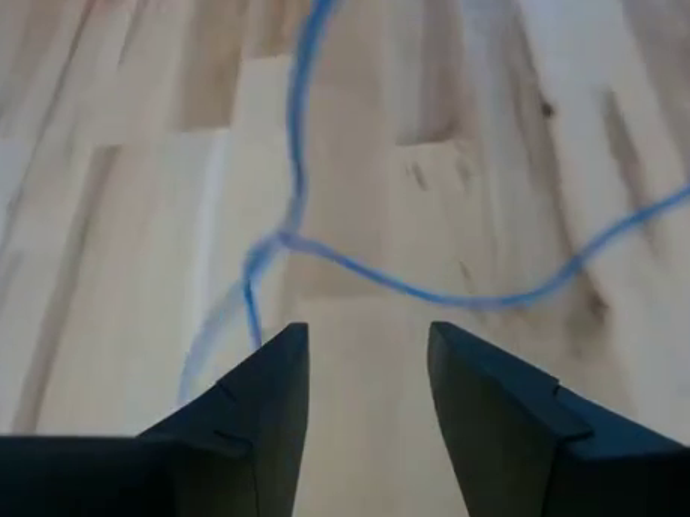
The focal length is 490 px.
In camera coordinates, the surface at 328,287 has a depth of 222 mm.
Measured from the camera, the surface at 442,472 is 182 mm away.
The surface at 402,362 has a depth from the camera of 202 mm.
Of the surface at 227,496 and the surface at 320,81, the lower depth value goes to the surface at 227,496.
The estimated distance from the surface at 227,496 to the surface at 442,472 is 152 mm.
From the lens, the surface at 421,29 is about 291 mm away.
